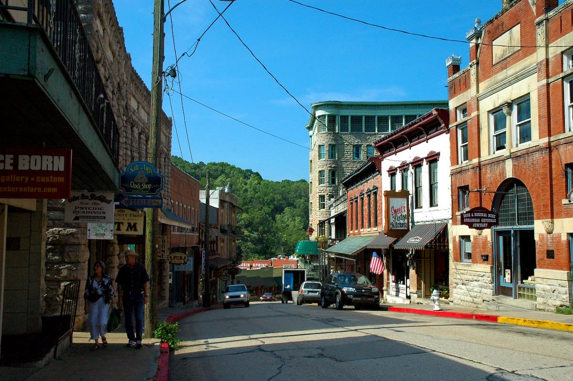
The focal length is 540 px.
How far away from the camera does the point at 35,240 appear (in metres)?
11.0

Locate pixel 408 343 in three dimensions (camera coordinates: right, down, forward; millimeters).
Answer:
(2460, 3084, 10867)

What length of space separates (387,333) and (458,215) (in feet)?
38.7

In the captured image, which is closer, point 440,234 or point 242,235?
point 440,234

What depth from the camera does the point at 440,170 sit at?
2503cm

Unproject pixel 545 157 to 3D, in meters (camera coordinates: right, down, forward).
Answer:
(8.37, -1.07, 17.52)

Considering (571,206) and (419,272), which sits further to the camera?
(419,272)

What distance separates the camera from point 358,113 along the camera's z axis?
6656 cm

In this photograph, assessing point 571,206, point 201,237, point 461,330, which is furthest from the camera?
point 201,237

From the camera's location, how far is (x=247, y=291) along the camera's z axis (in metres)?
34.5

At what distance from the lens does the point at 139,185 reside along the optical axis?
12.0 m

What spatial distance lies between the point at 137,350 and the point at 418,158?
2011 cm

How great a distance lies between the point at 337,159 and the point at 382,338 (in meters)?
53.5

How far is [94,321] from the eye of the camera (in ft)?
33.8

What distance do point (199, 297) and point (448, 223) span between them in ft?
70.6

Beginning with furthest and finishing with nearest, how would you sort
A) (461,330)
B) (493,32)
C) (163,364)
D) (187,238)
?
(187,238)
(493,32)
(461,330)
(163,364)

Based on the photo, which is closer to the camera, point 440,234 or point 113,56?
point 113,56

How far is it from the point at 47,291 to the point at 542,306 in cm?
1491

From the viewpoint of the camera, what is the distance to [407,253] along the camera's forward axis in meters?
28.0

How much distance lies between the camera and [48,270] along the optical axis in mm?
13766

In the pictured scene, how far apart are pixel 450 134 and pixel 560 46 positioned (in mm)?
7365

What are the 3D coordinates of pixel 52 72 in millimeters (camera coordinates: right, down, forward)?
(-2195, -1103, 5070)

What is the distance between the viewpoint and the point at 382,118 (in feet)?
221
